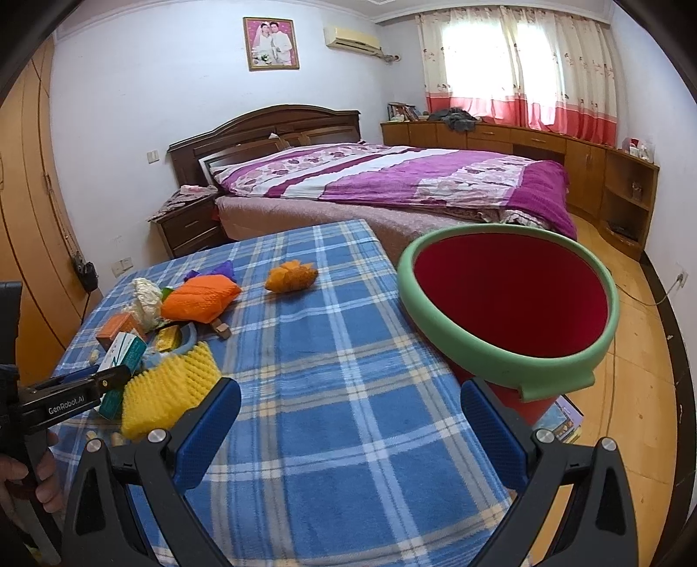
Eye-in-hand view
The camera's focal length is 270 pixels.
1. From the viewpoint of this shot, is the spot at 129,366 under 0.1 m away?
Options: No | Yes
No
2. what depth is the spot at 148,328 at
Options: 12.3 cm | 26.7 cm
26.7 cm
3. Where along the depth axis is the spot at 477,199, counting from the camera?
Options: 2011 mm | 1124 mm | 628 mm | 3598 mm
628 mm
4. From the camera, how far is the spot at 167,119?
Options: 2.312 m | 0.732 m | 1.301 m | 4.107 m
1.301 m
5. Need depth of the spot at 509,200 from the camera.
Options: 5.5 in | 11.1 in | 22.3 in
22.3 in
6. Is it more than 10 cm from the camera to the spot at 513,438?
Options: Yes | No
No
